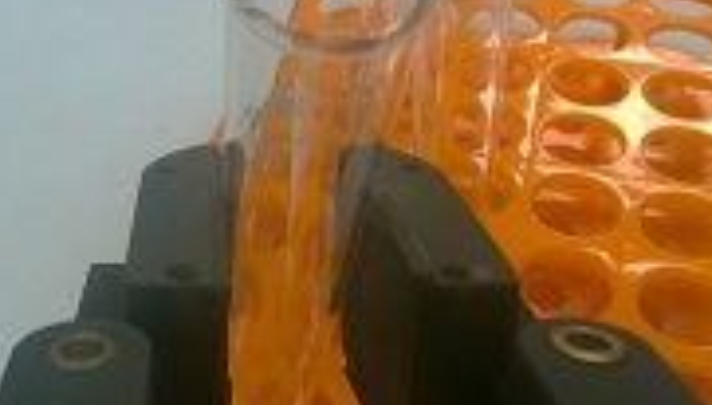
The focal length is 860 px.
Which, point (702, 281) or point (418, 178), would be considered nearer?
point (418, 178)

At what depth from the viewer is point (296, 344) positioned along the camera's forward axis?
97 mm

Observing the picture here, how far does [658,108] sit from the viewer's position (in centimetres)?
22.6

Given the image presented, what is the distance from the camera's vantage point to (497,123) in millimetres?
213

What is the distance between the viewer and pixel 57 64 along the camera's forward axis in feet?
1.007

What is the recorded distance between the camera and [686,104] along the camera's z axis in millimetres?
224

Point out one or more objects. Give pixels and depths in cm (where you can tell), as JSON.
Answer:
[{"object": "glass tube", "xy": [316, 112]}, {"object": "orange rack", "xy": [651, 171], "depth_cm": 20.3}]

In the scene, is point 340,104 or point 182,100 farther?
point 182,100

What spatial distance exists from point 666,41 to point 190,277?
0.197m

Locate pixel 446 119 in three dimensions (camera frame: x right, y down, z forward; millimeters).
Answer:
(21, -20, 214)

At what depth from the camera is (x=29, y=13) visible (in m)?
0.330

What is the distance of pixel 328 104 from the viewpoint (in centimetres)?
7.5

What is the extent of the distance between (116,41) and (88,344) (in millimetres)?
268

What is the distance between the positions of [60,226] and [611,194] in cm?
15.4

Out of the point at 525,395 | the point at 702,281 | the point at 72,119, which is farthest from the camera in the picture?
the point at 72,119

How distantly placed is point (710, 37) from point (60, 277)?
18.8cm

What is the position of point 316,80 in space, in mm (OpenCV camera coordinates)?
(-4, -10, 74)

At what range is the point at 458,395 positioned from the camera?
0.080m
